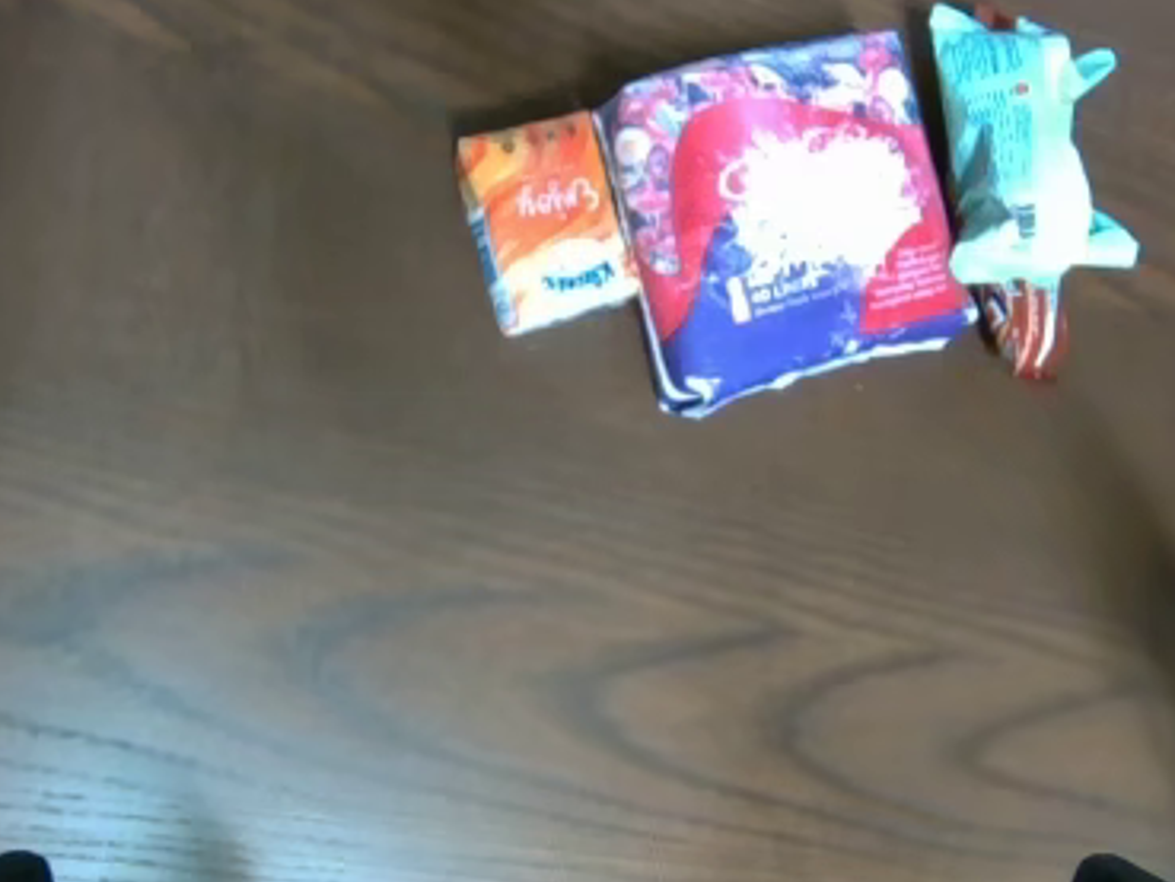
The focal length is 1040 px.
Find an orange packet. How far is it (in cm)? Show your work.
Location: (530, 167)
Opposite edges: (519, 129), (570, 316)
Apparent span = sqrt((570 - 519)^2 + (316 - 129)^2) = 194 px
True span: about 7.3 cm
Depth = focal length * true span / apparent span = 1040 * 7.3 / 194 = 39.1 cm
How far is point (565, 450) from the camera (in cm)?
42.7
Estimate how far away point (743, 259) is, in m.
0.382
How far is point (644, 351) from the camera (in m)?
0.436
